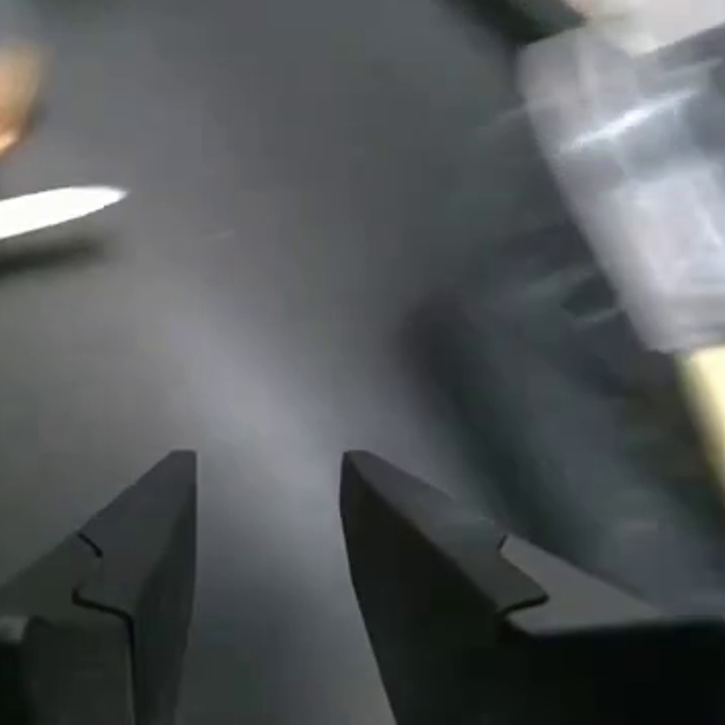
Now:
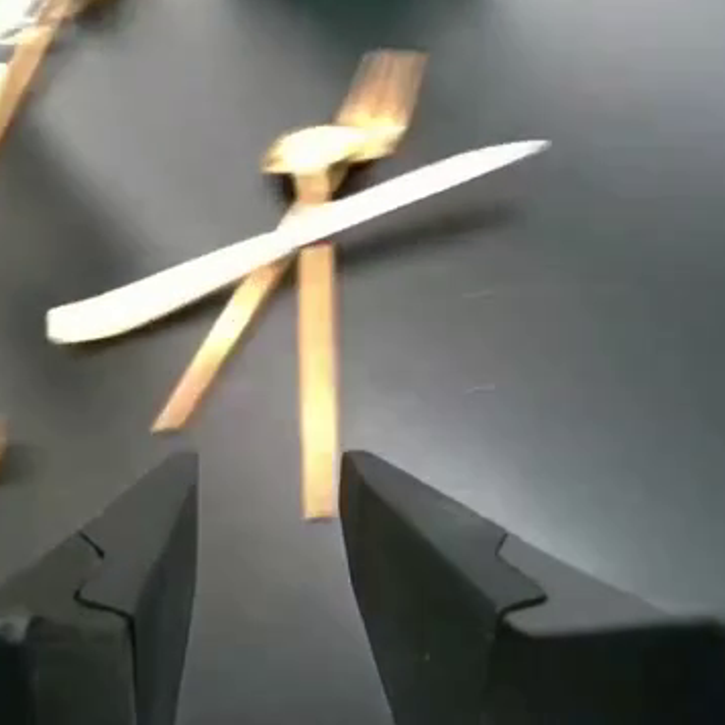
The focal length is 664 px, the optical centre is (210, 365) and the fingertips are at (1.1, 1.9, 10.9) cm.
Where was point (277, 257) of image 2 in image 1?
out of view
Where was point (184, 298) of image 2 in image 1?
out of view
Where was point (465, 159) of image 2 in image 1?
[51, 199]
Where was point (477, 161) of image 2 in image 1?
[60, 206]
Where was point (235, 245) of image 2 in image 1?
out of view
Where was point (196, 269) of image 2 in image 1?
out of view
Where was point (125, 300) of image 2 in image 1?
out of view
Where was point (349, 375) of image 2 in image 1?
out of view
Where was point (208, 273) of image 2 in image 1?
out of view
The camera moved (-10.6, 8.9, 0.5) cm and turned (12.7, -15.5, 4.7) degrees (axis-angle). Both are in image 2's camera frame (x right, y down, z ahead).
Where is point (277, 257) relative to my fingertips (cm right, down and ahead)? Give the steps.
Match in image 1: out of view, so can't triangulate
Depth by eye ≈ 29.5 cm
Right of the camera = (x - centre x) · depth / focal length = (277 - 210) · 29.5 / 664 = 3.0 cm
Down from the camera = (y - centre y) · depth / focal length = (257 - 365) · 29.5 / 664 = -4.8 cm
Offset = (right, down, depth) - fingertips = (3.0, -4.8, 29.5) - (1.1, 1.9, 10.9) = (1.9, -6.7, 18.6) cm
Would the fingertips close on that exact spot? no
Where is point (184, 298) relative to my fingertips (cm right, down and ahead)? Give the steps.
Match in image 1: out of view, so can't triangulate
Depth by eye ≈ 30.1 cm
Right of the camera = (x - centre x) · depth / focal length = (184 - 210) · 30.1 / 664 = -1.2 cm
Down from the camera = (y - centre y) · depth / focal length = (298 - 365) · 30.1 / 664 = -3.0 cm
Offset = (right, down, depth) - fingertips = (-1.2, -3.0, 30.1) - (1.1, 1.9, 10.9) = (-2.3, -4.9, 19.2) cm
Would the fingertips close on that exact spot? no
